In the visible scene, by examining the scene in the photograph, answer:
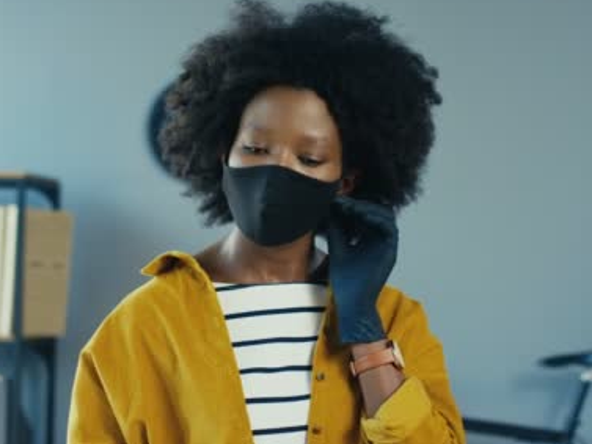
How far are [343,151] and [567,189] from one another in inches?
69.6

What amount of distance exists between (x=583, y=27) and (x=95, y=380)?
2.11 m

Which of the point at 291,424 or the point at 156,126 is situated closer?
the point at 291,424

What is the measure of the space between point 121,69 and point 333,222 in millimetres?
1953

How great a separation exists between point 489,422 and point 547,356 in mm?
268

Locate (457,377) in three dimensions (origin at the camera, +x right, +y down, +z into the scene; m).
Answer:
(0.46, 0.44, 2.80)

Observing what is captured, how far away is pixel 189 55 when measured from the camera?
122 cm

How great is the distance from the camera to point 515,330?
278 cm

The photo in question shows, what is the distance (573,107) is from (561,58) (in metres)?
0.14

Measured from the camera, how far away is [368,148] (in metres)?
1.17

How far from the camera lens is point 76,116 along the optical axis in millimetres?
2945

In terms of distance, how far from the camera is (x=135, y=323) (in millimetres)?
1047

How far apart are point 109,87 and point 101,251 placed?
0.49m

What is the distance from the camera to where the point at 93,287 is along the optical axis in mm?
2944

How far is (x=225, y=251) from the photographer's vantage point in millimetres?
1132

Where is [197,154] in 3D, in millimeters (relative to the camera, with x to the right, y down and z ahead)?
(-121, -82, 1200)

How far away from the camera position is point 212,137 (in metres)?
1.18

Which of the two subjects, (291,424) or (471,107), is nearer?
(291,424)

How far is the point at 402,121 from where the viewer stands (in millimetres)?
1181

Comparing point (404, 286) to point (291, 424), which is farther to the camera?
point (404, 286)

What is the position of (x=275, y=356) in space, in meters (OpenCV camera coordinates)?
(-0.02, 0.15, 1.07)
